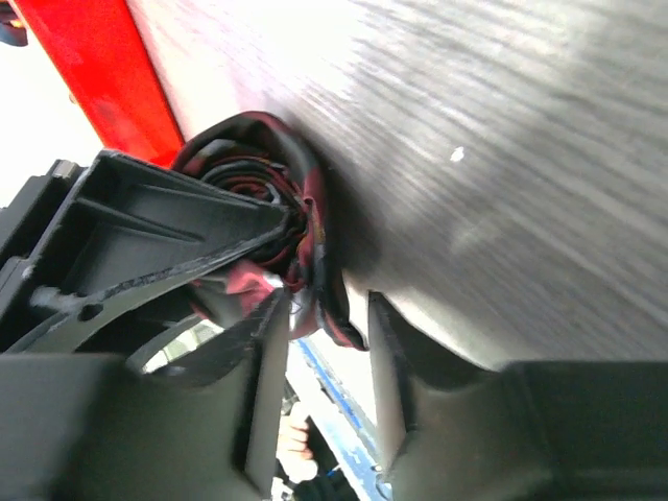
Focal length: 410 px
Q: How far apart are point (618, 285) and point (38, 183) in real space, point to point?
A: 19.3 cm
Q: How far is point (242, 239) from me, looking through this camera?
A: 16.3 cm
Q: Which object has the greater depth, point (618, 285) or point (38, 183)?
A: point (38, 183)
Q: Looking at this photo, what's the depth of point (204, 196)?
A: 17.1 cm
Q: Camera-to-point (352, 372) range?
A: 30.0 cm
